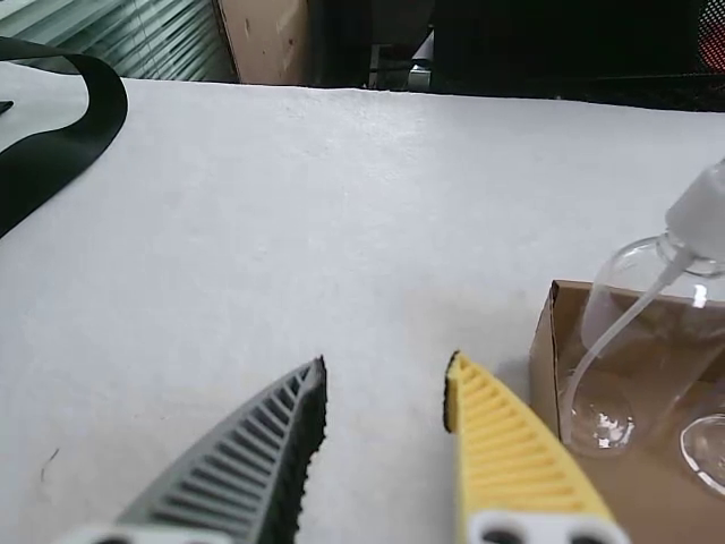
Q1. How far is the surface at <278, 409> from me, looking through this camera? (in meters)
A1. ~0.106 meters

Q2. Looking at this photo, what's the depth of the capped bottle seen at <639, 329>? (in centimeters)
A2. ~17.3 centimeters

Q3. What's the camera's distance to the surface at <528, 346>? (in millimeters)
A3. ~276 millimeters

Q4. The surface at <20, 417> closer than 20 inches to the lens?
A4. Yes

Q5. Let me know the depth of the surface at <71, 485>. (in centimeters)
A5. ~22.9 centimeters

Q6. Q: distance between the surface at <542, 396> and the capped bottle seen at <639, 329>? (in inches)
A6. ~2.5 inches

